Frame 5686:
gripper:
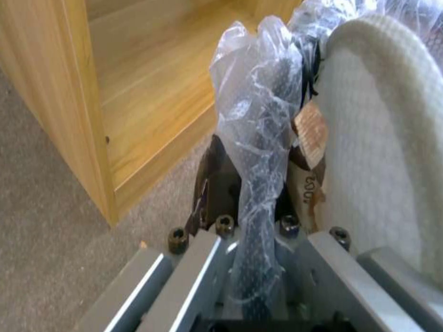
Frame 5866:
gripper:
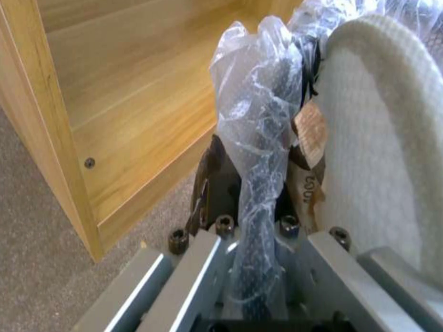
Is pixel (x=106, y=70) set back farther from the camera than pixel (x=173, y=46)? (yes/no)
no
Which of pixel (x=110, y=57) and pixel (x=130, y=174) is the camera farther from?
pixel (x=110, y=57)
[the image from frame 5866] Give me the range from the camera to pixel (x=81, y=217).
0.268 metres
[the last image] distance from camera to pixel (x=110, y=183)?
0.331 metres
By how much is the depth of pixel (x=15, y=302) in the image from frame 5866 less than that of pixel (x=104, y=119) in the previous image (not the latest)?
0.094 metres
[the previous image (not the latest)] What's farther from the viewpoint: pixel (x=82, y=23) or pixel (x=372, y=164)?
pixel (x=82, y=23)
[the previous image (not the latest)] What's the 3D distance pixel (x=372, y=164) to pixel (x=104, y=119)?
0.419 metres
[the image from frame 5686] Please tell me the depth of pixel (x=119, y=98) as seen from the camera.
0.440 metres
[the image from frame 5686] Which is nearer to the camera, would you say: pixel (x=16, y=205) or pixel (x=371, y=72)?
pixel (x=371, y=72)
